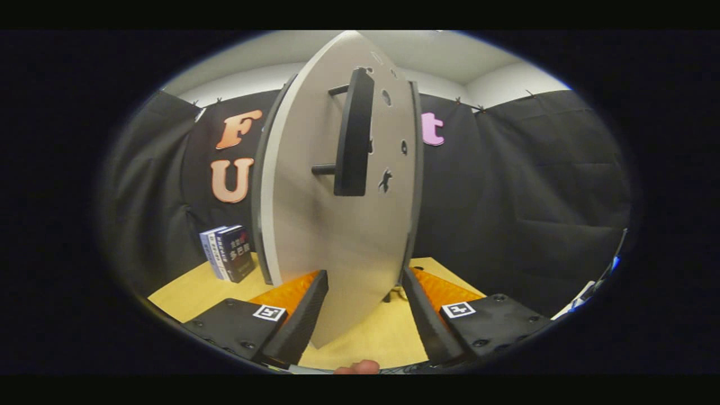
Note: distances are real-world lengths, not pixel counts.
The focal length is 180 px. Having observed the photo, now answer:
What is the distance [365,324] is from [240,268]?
1.741 ft

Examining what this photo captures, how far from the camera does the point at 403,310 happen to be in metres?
0.43

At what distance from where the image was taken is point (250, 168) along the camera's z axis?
0.85 meters

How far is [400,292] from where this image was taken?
1.694 feet

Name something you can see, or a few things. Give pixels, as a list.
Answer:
- bare wooden table (371, 331)

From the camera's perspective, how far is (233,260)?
1.759ft

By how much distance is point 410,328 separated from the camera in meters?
0.35

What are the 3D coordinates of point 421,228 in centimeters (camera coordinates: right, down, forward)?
(29.3, 10.7, 91.2)

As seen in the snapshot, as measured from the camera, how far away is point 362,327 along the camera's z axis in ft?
1.22

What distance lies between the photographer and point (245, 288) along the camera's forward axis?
516 mm

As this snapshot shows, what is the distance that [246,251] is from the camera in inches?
24.98

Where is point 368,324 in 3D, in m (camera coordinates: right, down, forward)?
(0.009, 0.333, 0.380)
